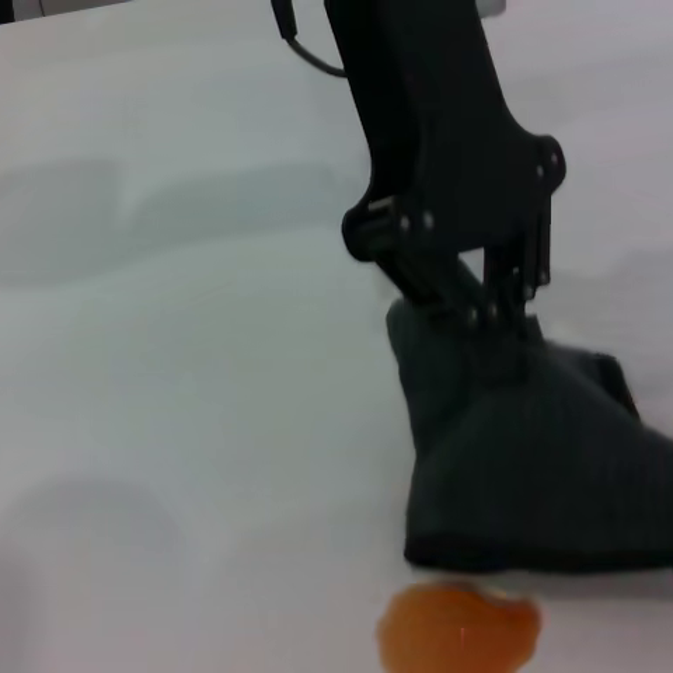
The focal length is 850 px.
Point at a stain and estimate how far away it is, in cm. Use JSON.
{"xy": [460, 633], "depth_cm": 29.1}
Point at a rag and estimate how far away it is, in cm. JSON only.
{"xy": [532, 464], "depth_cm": 29.0}
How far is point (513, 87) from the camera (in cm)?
54.0
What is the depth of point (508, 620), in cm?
29.3
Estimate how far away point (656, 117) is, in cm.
50.1
